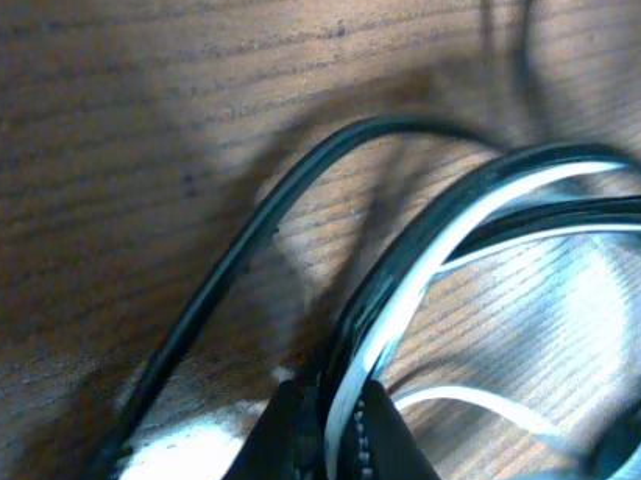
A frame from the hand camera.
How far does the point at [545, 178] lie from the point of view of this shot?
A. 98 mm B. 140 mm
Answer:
B. 140 mm
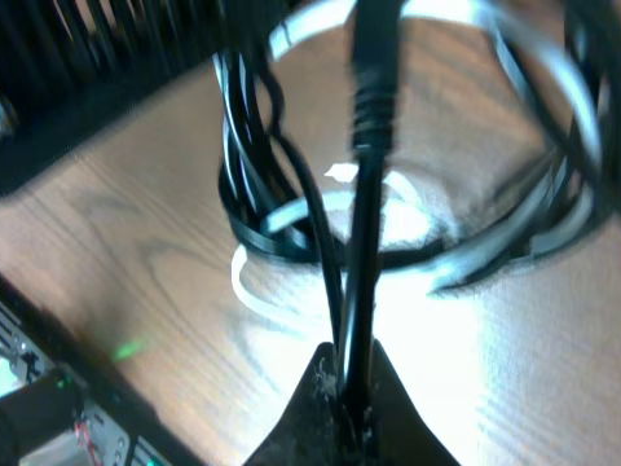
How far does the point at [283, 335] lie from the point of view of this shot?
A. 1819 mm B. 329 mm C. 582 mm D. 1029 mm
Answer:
B. 329 mm
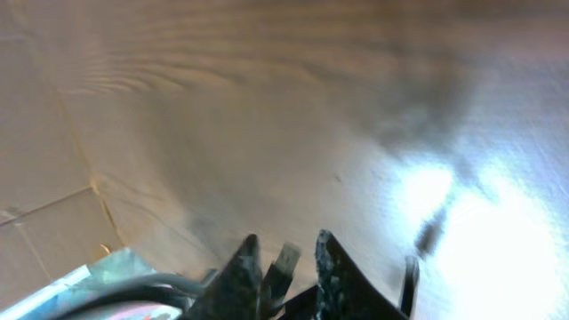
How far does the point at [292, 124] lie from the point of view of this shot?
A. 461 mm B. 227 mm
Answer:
B. 227 mm
